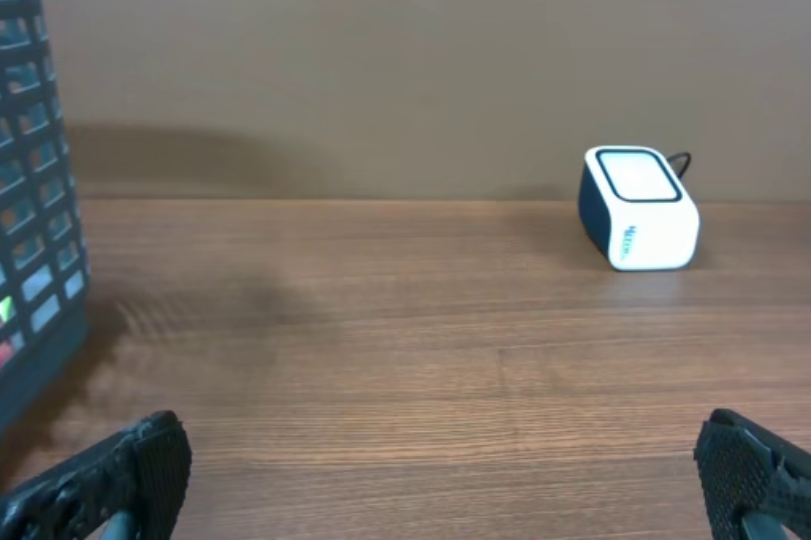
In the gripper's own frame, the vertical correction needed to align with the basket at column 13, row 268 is 62 mm down.
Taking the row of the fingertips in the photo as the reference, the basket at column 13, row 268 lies above it.
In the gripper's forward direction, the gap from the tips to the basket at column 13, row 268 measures 186 mm.
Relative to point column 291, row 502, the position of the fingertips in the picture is higher.
